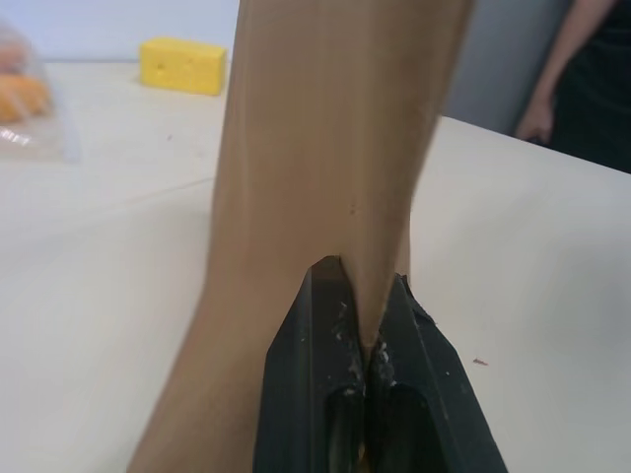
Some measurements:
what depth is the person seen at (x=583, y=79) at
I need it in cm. Approximately 80.3cm.
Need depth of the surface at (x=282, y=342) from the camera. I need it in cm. Approximately 6.5cm.
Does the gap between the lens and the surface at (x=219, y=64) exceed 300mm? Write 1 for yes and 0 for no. 1
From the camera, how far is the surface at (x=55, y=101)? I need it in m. Approximately 0.406m.
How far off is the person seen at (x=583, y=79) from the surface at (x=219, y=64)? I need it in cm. Approximately 76.0cm.
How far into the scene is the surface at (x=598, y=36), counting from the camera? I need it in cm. Approximately 78.5cm.
